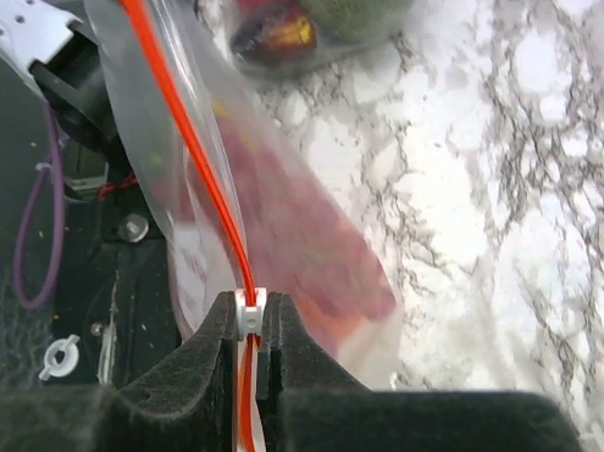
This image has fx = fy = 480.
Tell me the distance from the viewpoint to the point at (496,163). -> 44.0 centimeters
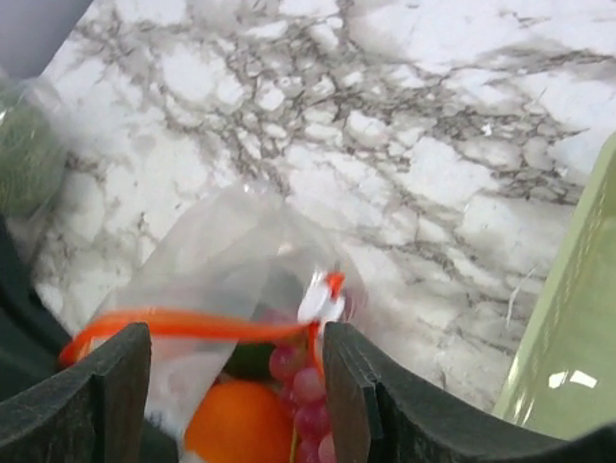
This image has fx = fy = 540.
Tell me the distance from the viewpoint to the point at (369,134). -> 40.1 centimeters
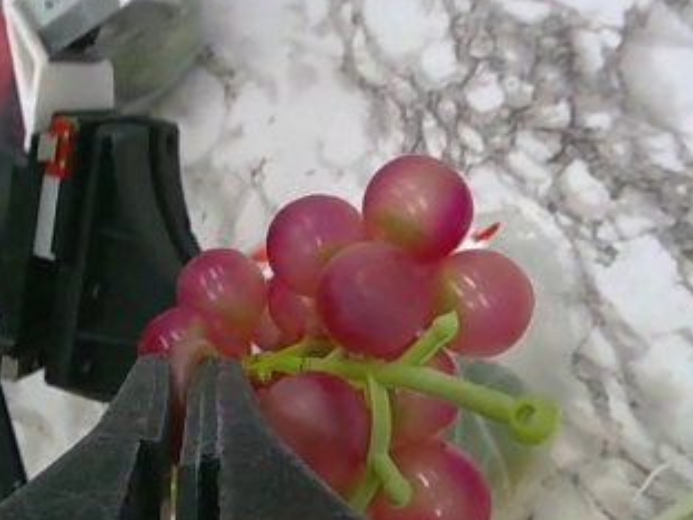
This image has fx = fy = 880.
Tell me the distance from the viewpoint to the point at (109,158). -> 29.6 centimeters
